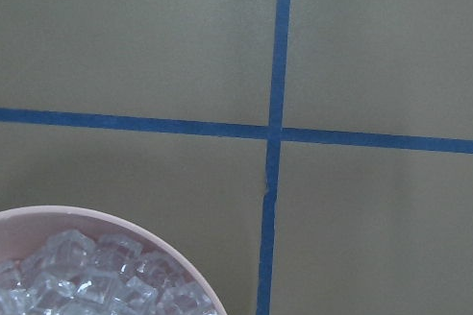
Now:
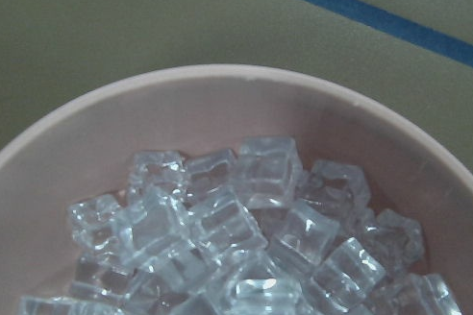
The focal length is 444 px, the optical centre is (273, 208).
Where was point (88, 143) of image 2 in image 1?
out of view
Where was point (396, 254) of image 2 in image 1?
[164, 277]
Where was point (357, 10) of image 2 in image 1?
[117, 123]
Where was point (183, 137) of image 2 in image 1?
[5, 251]
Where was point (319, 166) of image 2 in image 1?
[100, 239]
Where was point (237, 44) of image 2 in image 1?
[46, 169]
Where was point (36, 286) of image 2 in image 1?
out of view
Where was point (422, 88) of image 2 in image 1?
[176, 159]
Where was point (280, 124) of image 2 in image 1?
[58, 225]
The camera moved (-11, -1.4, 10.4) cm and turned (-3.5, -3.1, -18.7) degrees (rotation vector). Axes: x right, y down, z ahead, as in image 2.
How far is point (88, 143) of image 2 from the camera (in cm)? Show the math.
Match in image 1: out of view, so can't triangulate
Depth by eye ≈ 15.2 cm
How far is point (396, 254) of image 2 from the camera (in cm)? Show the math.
Match in image 1: (164, 277)
Lens distortion: small
Corrected for the turn = (164, 277) rotated by (3.5, 3.1, 18.7) degrees = (178, 215)
Parallax in x = 178 - 396 = -218 px
Pixels from centre = 178 - 273 = -95 px
Depth = (focal length * move right - pixels from centre * move ahead) / parallax = (444 * (-11) - (-95) * 10.4) / (-218) = (-4884 - (-988)) / (-218) = -3896 / (-218) = 17.9 cm
